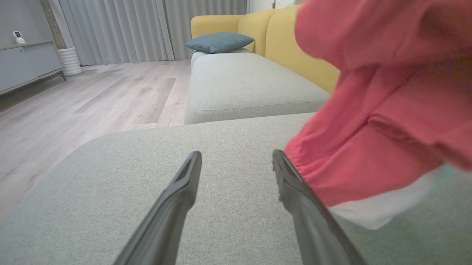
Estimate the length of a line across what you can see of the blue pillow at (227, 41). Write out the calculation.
Actual span ≈ 64.6 cm
Opposite edges: (185, 44), (253, 40)
Apparent span = √((253 - 185)² + (44 - 40)²) = 68 px
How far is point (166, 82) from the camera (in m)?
2.07
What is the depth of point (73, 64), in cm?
245.8
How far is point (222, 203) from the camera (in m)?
0.23
